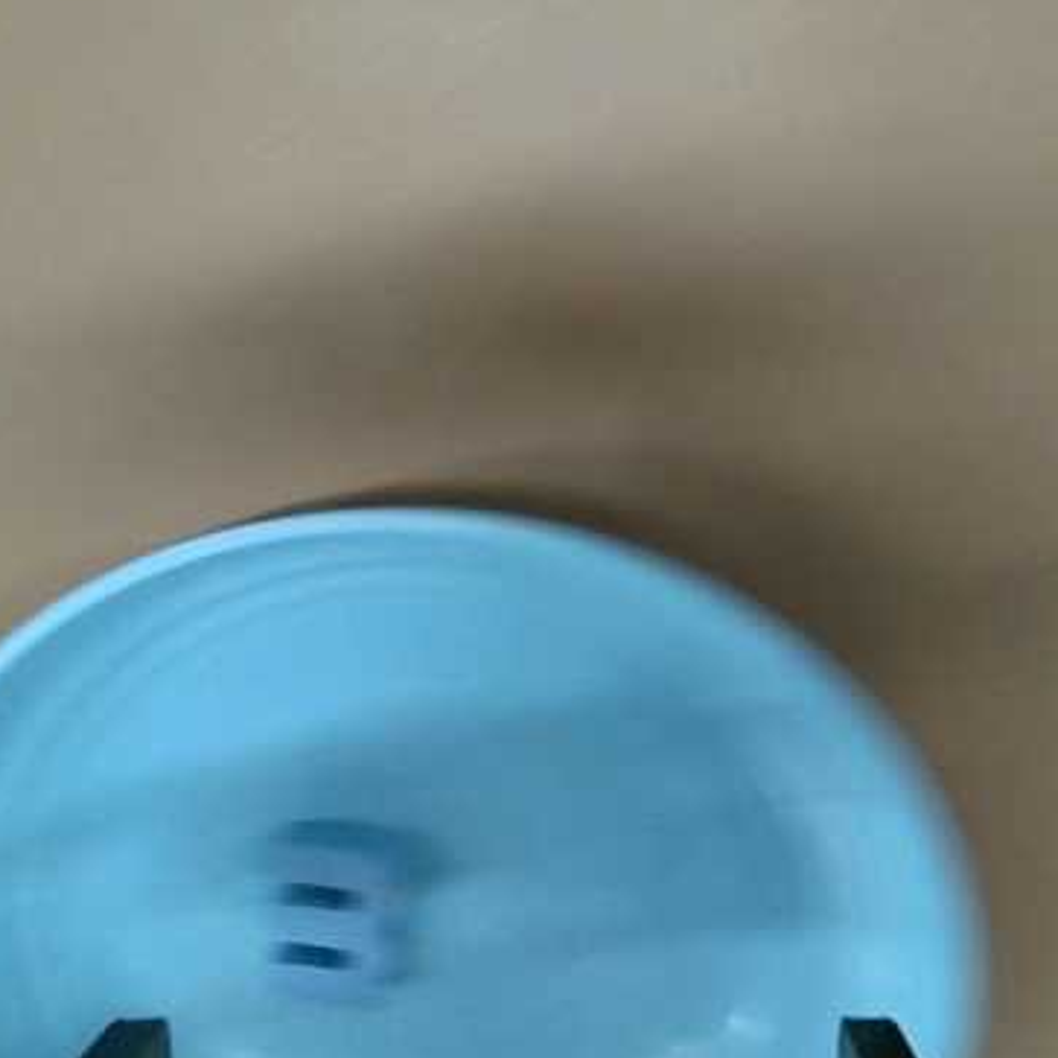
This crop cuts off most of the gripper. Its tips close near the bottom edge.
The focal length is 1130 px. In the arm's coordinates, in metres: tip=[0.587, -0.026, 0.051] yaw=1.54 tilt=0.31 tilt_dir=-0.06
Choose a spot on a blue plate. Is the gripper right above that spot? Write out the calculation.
Blue plate: at (502, 858)
Spot straight below the gripper: (526, 841)
Gap right in the image: about -0.004 m
Gap up in the image: about -0.004 m
Image right, in the arm's axes = (cos(yaw), sin(yaw)) = (cos(1.54), sin(1.54)) = (0.031, 1.000)
Image up, in the arm's axes = (-sin(yaw), cos(yaw)) = (-1.000, 0.031)
Move = gap right * image right + gap up * image up = -0.004 * (0.031, 1.000) + (-0.004) * (-1.000, 0.031) = (0.004, -0.004) m
Target = tip + move = (0.587, -0.026) + (0.004, -0.004) = (0.591, -0.030) m
Length of the move = sqrt(0.004^2 + (-0.004)^2) = 0.006 m
Lined up (within 0.02 m)? 0.006 < 0.02, so yes
